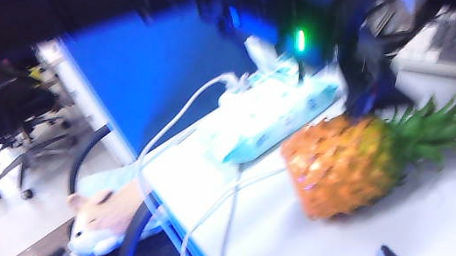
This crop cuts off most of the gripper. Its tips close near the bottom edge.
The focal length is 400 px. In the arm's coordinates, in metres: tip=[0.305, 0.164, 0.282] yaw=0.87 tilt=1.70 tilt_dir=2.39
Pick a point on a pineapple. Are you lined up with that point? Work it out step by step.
Pineapple: at (346, 162)
Spot straight below the gripper: below the picture
Offset right in the picture ~ 0.034 m
Offset up in the picture ~ 0.270 m
Picture right, in the arm's axes = (cos(yaw), sin(yaw)) = (cos(0.87), sin(0.87)) = (0.645, 0.764)
Picture up, in the arm's axes = (-sin(yaw), cos(yaw)) = (-0.764, 0.645)
Move = offset right * picture right + offset up * picture up = 0.034 * (0.645, 0.764) + 0.270 * (-0.764, 0.645) = (-0.184, 0.200) m
Goal = tip + move = (0.305, 0.164) + (-0.184, 0.200) = (0.121, 0.364) m
Distance to move = sqrt((-0.184)**2 + 0.200**2) = 0.272 m
Lined up (within 0.02 m)? 0.272 >= 0.02, so no
